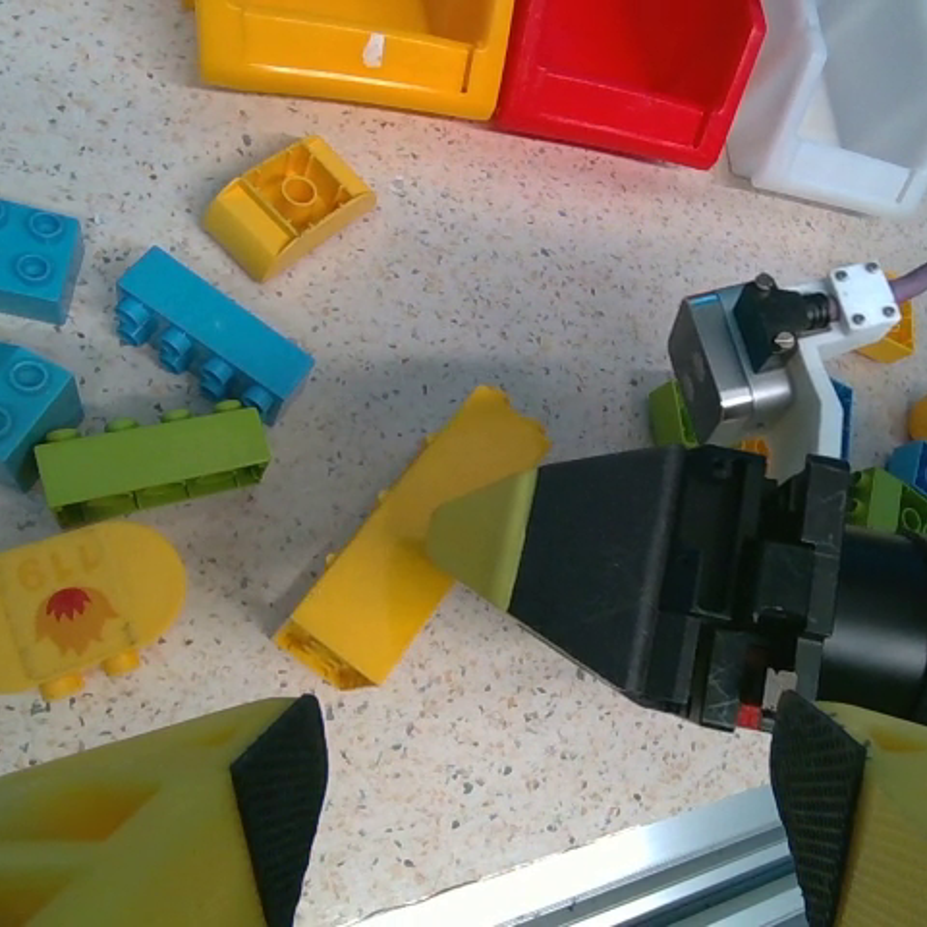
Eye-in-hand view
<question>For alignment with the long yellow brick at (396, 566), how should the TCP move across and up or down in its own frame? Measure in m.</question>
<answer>left by 0.052 m and down by 0.073 m</answer>
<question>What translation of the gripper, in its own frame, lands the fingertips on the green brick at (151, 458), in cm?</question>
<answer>left by 12.3 cm, down by 3.0 cm and forward by 13.4 cm</answer>
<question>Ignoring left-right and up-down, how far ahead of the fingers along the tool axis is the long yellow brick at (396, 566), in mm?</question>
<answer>141 mm</answer>
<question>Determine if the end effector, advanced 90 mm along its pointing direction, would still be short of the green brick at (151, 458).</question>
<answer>yes</answer>
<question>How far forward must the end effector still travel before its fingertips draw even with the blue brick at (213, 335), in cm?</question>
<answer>16.9 cm</answer>
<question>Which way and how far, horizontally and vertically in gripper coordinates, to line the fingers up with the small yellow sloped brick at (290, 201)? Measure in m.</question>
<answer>left by 0.099 m and up by 0.032 m</answer>
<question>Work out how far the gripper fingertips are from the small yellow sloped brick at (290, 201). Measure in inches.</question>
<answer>9.8 in</answer>
